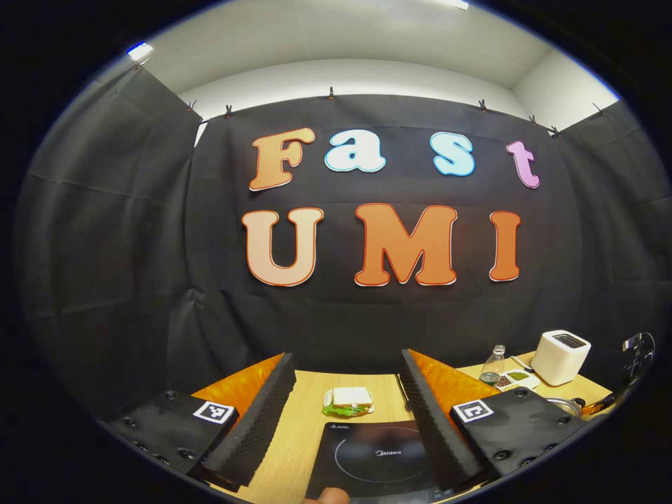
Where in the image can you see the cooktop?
[377,455]

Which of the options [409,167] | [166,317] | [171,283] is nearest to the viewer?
[166,317]

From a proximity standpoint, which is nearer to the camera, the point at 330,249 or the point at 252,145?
the point at 330,249

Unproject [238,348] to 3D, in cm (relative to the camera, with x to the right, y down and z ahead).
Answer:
(-41.7, 46.0, 80.2)

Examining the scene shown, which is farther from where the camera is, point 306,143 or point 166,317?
point 306,143

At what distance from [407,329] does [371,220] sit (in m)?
0.446

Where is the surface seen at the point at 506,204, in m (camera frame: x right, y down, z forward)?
(0.675, -0.220, 0.680)

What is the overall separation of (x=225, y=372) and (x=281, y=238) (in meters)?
0.693

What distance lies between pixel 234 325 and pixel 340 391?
0.542m

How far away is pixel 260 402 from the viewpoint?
0.254 ft

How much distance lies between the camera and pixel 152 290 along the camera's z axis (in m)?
0.534

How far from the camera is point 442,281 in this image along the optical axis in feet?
2.273

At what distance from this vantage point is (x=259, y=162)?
0.852 meters

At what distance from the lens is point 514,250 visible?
2.193 ft

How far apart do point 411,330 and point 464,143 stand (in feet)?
2.868

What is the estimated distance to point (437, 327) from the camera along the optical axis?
0.692 metres

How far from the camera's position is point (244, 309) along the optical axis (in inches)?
31.39

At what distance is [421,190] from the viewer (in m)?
0.731
